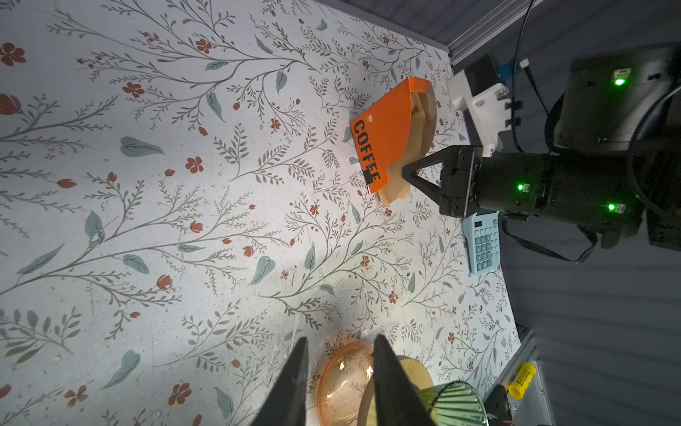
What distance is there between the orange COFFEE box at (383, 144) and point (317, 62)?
159mm
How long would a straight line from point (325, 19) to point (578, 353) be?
854mm
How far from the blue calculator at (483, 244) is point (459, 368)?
236mm
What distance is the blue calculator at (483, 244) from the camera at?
516mm
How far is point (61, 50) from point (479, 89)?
382mm
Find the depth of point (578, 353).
561mm
